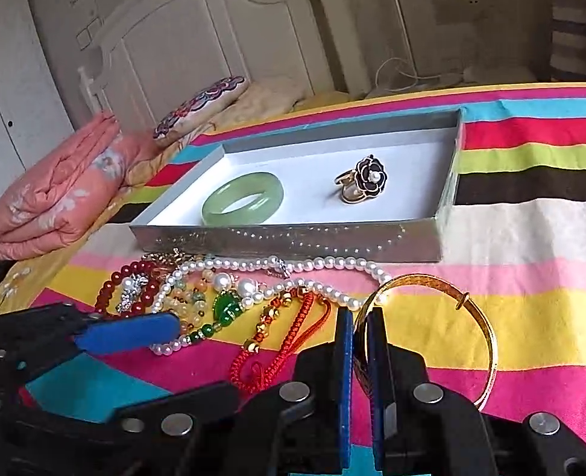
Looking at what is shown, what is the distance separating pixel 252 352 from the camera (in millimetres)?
199

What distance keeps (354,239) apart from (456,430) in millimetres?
164

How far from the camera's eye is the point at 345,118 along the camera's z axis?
46.9 centimetres

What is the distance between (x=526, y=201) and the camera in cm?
21.4

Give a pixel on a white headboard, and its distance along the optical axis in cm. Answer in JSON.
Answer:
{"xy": [210, 23], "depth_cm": 123.7}

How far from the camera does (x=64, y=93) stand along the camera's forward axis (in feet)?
6.420

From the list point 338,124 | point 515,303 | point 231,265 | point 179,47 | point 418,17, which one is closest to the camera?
point 515,303

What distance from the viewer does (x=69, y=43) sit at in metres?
1.694

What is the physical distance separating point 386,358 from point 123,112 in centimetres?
202.2

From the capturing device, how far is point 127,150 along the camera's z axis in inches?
51.58

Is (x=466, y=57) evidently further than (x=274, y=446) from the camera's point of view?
Yes

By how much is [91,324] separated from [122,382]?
0.070m

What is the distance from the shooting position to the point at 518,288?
0.544 feet

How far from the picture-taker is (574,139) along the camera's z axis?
0.824 feet

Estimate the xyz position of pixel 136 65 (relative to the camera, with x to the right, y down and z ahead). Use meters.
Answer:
(-0.771, -0.792, 1.517)

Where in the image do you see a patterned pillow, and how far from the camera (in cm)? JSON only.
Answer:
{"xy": [200, 108], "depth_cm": 108.1}

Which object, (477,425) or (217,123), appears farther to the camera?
(217,123)

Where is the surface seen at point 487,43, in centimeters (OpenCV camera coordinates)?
(57.3, -60.2, 91.2)

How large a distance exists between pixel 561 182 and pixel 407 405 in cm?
22.9
